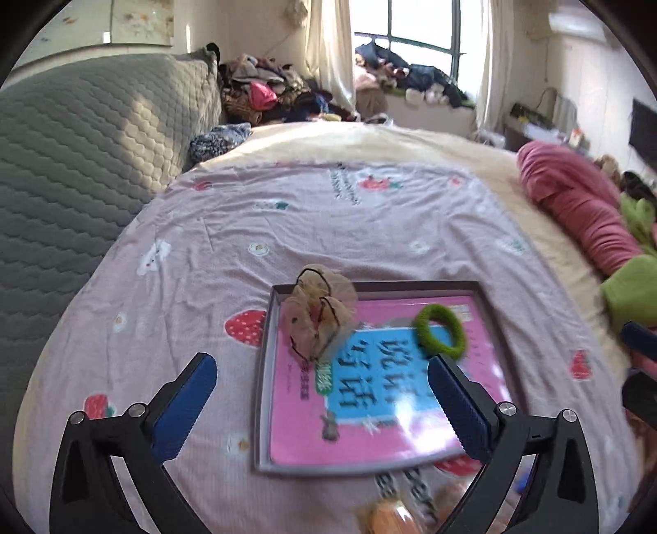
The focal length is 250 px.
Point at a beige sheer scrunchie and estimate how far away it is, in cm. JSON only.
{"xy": [318, 312], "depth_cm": 27.9}
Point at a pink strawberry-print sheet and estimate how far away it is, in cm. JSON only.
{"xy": [329, 222], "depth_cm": 46.0}
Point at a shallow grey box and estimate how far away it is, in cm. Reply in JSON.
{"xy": [263, 370], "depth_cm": 25.4}
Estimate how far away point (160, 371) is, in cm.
25.9
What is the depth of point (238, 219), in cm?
47.5
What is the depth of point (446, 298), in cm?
34.2
